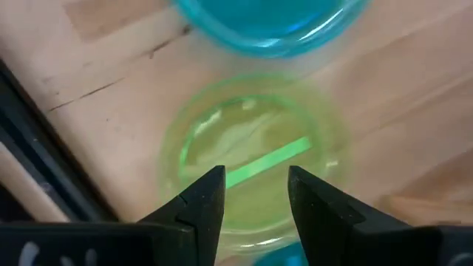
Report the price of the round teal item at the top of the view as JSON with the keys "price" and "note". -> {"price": null, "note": "can't tell from a photo"}
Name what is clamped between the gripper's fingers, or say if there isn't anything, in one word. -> Nothing
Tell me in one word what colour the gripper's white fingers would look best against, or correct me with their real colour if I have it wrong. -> Black
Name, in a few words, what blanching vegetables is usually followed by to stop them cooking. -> A plunge into ice water
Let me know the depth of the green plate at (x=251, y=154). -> 196 mm
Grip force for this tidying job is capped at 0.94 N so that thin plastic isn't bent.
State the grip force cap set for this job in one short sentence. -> The grip force is capped at 0.94 N.
